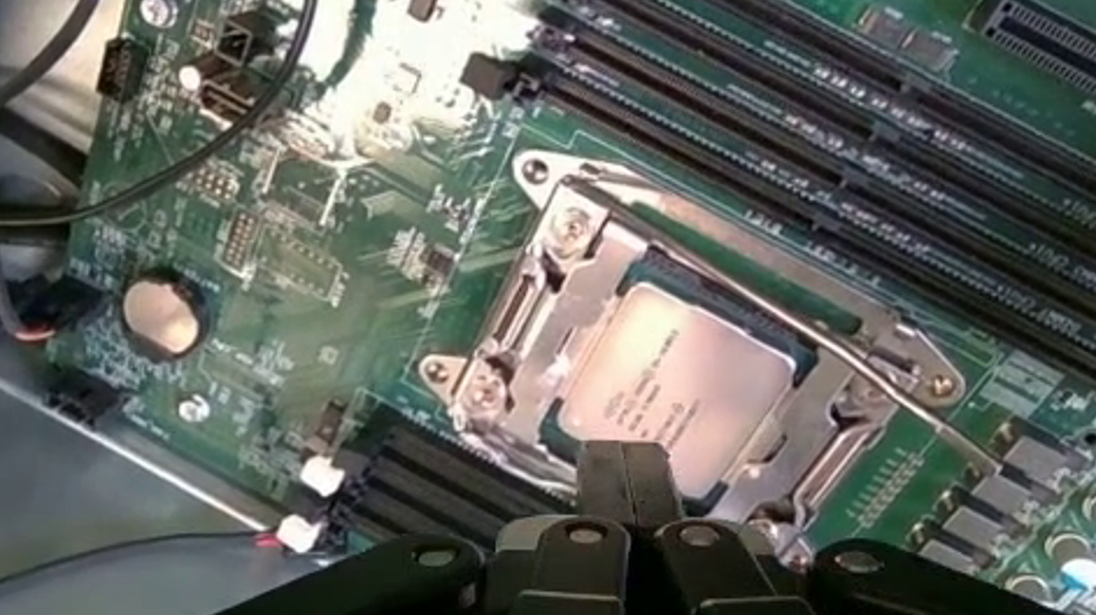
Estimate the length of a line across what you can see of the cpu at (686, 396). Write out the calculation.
Actual span: about 4.0 cm
Endpoints: (584, 344), (754, 431)
Span in the image = sqrt((754 - 584)^2 + (431 - 344)^2) = 191 px
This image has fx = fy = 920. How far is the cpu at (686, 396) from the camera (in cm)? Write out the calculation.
Depth = focal length * actual span / span in the image = 920 * 4.0 / 191 = 19.3 cm
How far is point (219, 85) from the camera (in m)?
0.186
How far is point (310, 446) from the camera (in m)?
0.230
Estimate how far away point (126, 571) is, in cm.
21.2
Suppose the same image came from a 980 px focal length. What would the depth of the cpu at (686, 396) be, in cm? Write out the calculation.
Depth = focal length * actual span / span in the image = 980 * 4.0 / 191 = 20.5 cm
